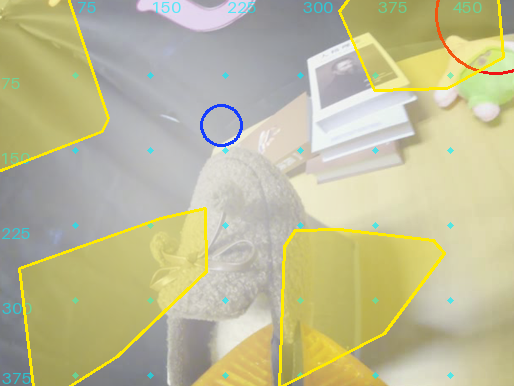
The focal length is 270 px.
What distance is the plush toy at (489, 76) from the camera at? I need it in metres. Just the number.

0.25

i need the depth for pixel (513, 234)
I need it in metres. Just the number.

0.22

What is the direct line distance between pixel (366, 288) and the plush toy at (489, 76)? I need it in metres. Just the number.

0.41

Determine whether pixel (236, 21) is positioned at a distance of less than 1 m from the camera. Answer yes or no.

yes

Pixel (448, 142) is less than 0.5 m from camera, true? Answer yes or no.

yes

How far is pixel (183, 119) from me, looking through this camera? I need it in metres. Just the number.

1.00

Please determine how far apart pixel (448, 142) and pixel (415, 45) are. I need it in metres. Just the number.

0.46

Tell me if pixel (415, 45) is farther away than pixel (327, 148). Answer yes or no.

yes

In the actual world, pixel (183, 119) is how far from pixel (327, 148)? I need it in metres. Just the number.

0.73

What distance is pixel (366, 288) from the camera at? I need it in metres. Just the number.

0.34

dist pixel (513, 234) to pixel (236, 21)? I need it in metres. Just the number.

0.85

